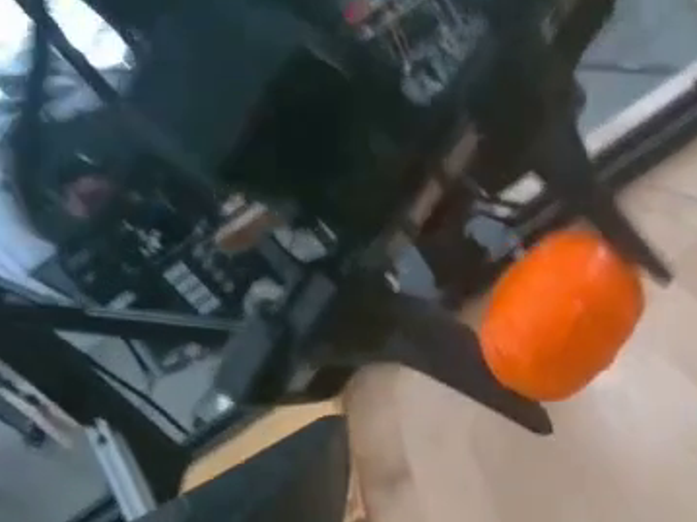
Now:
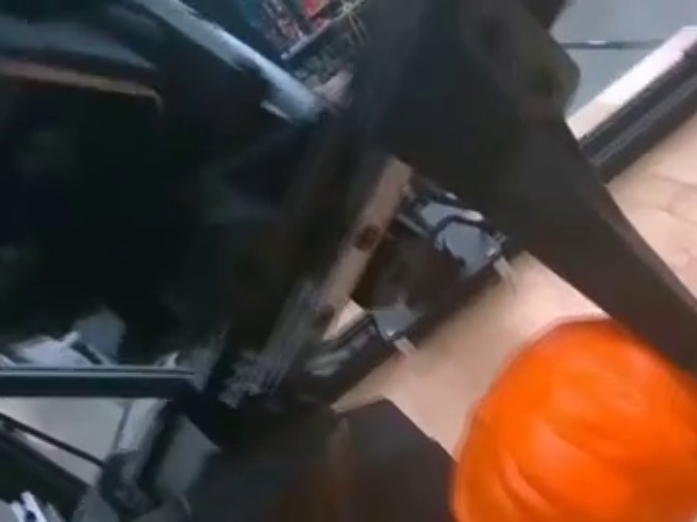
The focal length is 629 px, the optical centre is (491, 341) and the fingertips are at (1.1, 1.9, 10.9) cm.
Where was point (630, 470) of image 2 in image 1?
[589, 314]
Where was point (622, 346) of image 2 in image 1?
[593, 245]
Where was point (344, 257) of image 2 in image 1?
[429, 186]
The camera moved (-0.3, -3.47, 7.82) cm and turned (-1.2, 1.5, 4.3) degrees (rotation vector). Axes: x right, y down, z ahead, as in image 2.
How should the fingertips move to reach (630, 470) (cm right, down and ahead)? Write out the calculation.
Match in image 1: (589, 314)
Lens distortion: small
Corrected for the turn = (589, 314) rotated by (1.2, -1.5, -4.3) degrees = (570, 294)
Disparity in y = 294 − 470 = -176 px
Pixels from centre = 294 − 341 = -47 px
Depth = (focal length × move down − pixels from centre × move ahead) / disparity = (629 × (-3.47) − (-47) × 7.82) / (-176) = (-2182.63 − (-367.54)) / (-176) = -1815.09 / (-176) = 10.3 cm
Right of the camera = (x − centre x) × depth / focal length = (630 − 491) × 10.3 / 629 = 2.3 cm
Down from the camera = (y − centre y) × depth / focal length = (470 − 341) × 10.3 / 629 = 2.1 cm
Offset = (right, down, depth) − fingertips = (2.3, 2.1, 10.3) − (1.1, 1.9, 10.9) = (1.2, 0.2, -0.6) cm
Is that point where the fingertips would close? yes
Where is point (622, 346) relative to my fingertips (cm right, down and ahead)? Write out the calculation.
Match in image 1: (593, 245)
Lens distortion: small
Corrected for the turn = (593, 245) rotated by (1.2, -1.5, -4.3) degrees = (569, 225)
Disparity in y = 225 − 346 = -121 px
Pixels from centre = 225 − 341 = -116 px
Depth = (focal length × move down − pixels from centre × move ahead) / disparity = (629 × (-3.47) − (-116) × 7.82) / (-121) = (-2182.63 − (-907.12)) / (-121) = -1275.51 / (-121) = 10.5 cm
Right of the camera = (x − centre x) × depth / focal length = (622 − 491) × 10.5 / 629 = 2.2 cm
Down from the camera = (y − centre y) × depth / focal length = (346 − 341) × 10.5 / 629 = 0.1 cm
Offset = (right, down, depth) − fingertips = (2.2, 0.1, 10.5) − (1.1, 1.9, 10.9) = (1.1, -1.8, -0.4) cm
Is that point where the fingertips would close? no
